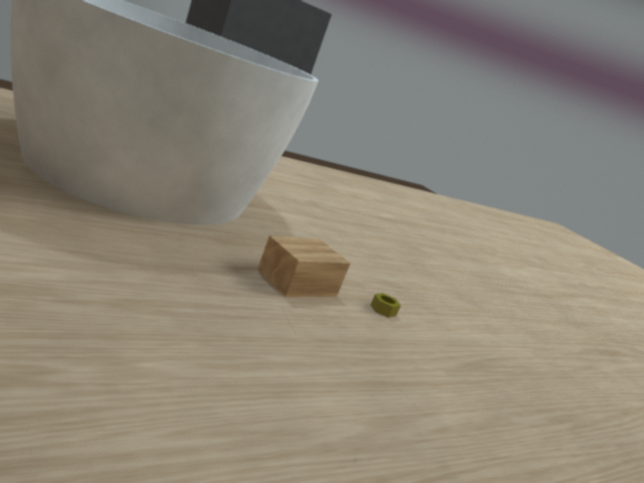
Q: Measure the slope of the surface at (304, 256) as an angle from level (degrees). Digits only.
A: 1
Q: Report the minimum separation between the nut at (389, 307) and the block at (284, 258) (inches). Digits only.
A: 1.1
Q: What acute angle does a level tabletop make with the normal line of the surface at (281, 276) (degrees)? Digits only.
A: 0
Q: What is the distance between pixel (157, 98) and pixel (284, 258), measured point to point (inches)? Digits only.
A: 5.5
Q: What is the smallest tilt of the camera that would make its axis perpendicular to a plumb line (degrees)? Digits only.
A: 18
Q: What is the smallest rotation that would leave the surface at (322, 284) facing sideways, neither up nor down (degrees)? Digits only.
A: 0
